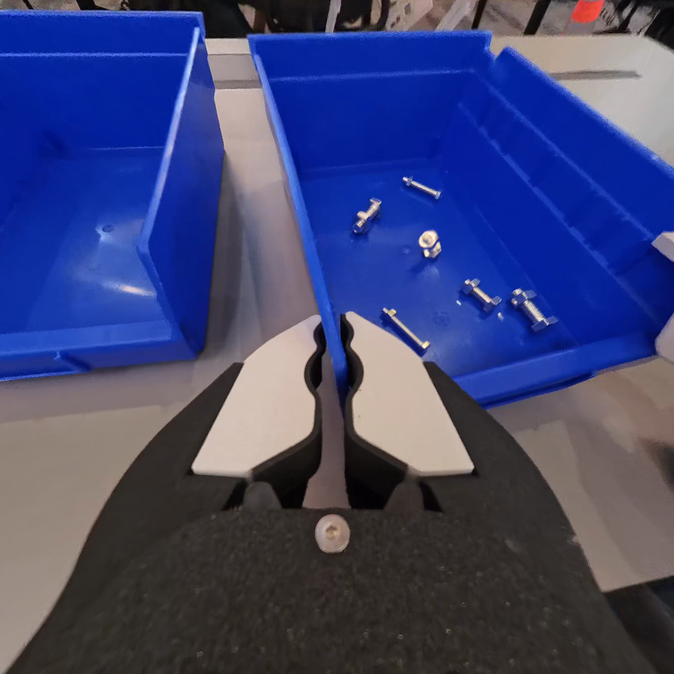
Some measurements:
the surface at (101, 216) depth estimate: 26.4 centimetres
farthest of the surface at (390, 215) and the surface at (380, 500): the surface at (390, 215)
lens-to-surface at (442, 249) distance: 25.9 centimetres
